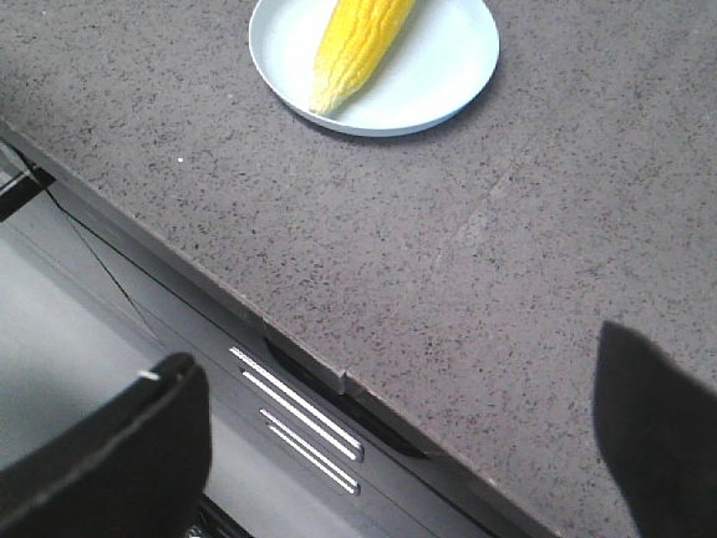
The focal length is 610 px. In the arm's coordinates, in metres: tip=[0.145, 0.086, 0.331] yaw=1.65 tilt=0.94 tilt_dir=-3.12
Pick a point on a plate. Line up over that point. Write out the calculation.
Plate: pixel (441, 59)
Spot straight below the gripper: below the image
Gap right in the image ≈ 0.045 m
Gap up in the image ≈ 0.323 m
Image right, in the arm's axes = (cos(yaw), sin(yaw)) = (cos(1.65), sin(1.65)) = (-0.079, 0.997)
Image up, in the arm's axes = (-sin(yaw), cos(yaw)) = (-0.997, -0.079)
Move = gap right × image right + gap up × image up = 0.045 × (-0.079, 0.997) + 0.323 × (-0.997, -0.079) = (-0.326, 0.019) m
Goal = tip + move = (0.145, 0.086) + (-0.326, 0.019) = (-0.181, 0.105) m
Length of the move = √((-0.326)² + 0.019²) = 0.327 m
Lined up to begin with (within 0.02 m)? 0.327 ≥ 0.02, so no
